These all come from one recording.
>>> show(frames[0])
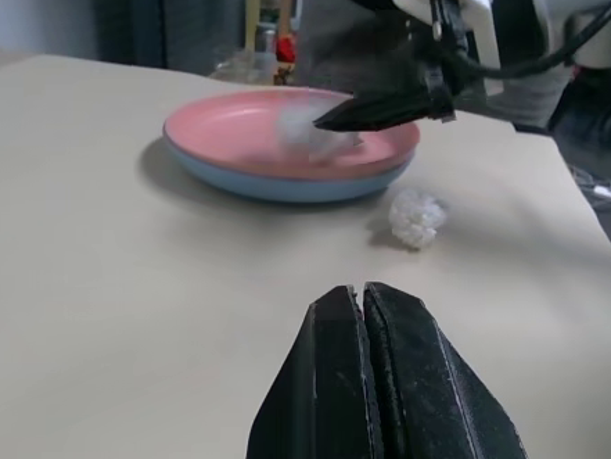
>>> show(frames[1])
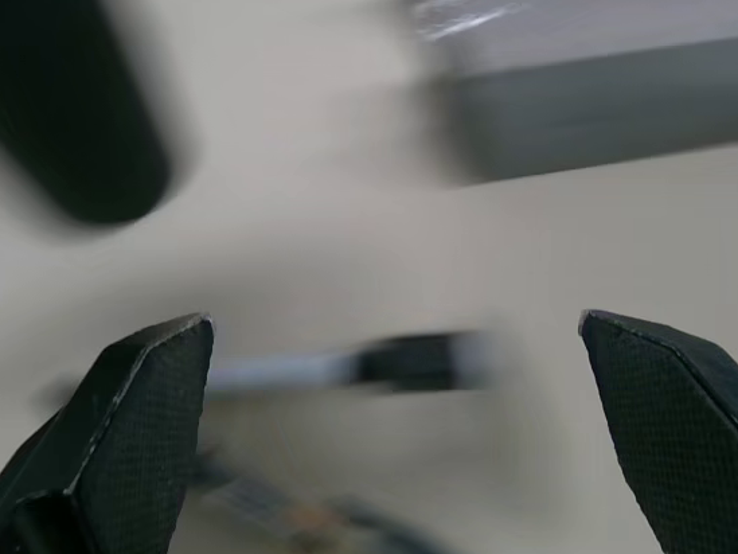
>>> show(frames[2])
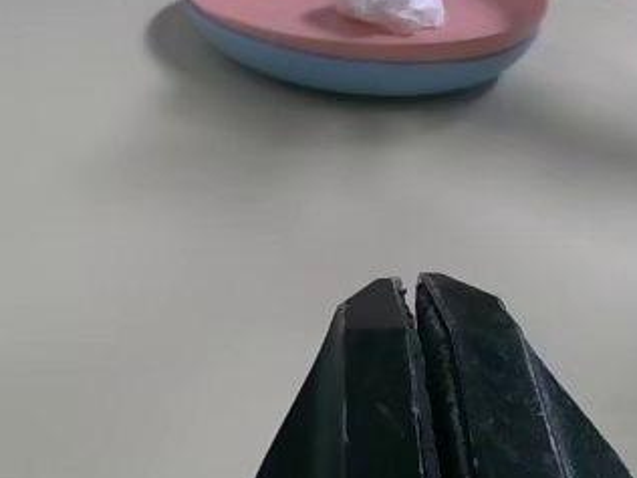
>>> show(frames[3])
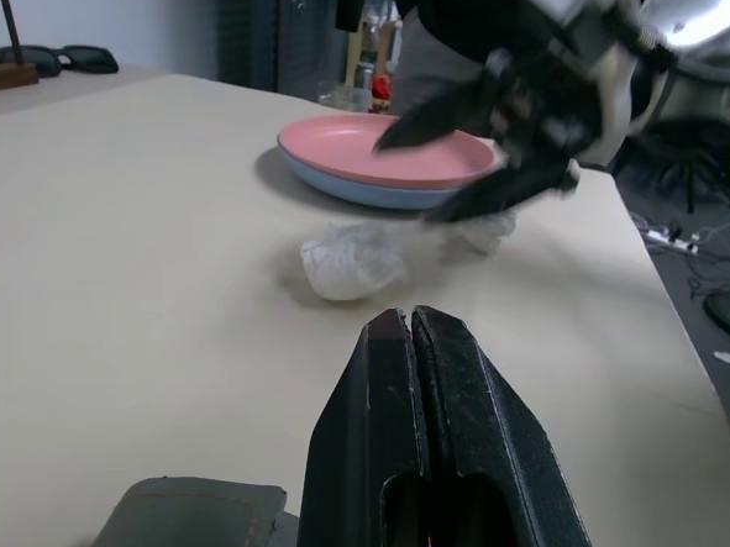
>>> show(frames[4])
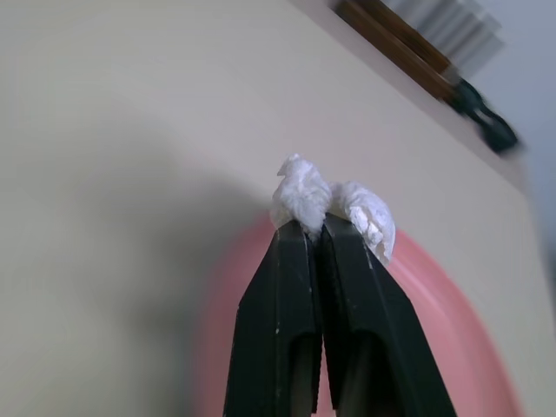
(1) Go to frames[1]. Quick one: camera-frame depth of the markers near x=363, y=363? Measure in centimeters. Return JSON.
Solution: {"estimate_cm": 14.5}
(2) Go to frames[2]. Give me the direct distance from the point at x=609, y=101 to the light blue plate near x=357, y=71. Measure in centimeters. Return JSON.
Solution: {"estimate_cm": 13.5}
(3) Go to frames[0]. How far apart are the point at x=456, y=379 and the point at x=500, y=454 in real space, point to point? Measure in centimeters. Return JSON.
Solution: {"estimate_cm": 1.1}
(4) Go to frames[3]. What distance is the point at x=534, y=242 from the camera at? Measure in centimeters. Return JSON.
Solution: {"estimate_cm": 37.8}
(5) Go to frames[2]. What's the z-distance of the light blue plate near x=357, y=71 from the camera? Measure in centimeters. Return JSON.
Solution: {"estimate_cm": 35.6}
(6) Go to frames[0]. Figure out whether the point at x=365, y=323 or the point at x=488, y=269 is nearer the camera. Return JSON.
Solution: {"estimate": "point at x=365, y=323"}
